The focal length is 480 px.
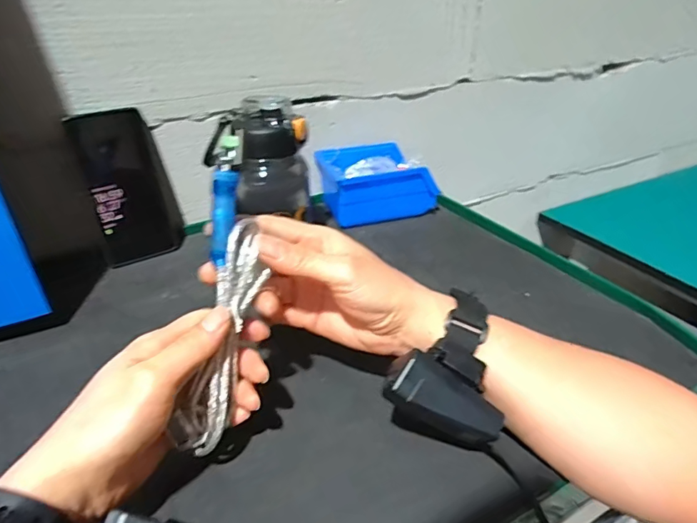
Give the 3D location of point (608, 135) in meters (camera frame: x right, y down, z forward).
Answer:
(0.835, -0.405, 1.548)

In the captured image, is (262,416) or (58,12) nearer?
(262,416)

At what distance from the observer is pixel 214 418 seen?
289 millimetres

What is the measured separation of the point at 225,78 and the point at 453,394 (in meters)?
0.445

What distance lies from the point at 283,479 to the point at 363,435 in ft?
0.207

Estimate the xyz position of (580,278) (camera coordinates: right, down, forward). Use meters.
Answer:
(0.241, 0.017, 0.502)

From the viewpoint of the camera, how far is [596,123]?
60.88 inches

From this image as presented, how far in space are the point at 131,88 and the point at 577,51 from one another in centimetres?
96.3

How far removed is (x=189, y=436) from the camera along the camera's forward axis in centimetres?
29.0

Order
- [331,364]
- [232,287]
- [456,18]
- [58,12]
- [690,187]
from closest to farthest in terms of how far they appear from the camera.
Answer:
[232,287] < [331,364] < [58,12] < [456,18] < [690,187]

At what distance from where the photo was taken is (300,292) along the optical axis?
355 mm

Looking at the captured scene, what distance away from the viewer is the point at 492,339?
1.024ft

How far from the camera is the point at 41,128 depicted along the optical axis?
1.525 feet

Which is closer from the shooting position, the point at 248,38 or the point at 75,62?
the point at 75,62

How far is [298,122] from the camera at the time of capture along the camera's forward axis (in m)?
0.479

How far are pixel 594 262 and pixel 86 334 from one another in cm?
84.6

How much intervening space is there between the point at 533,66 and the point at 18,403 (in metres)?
1.175

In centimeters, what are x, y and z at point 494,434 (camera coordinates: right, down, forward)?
(8.7, 10.3, 28.6)

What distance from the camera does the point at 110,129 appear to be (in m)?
0.720

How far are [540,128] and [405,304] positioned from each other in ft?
5.083

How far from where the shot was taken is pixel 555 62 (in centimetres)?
110.4

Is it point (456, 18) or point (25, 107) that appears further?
point (456, 18)

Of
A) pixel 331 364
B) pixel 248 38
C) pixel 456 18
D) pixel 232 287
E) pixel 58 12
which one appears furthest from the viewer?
pixel 456 18
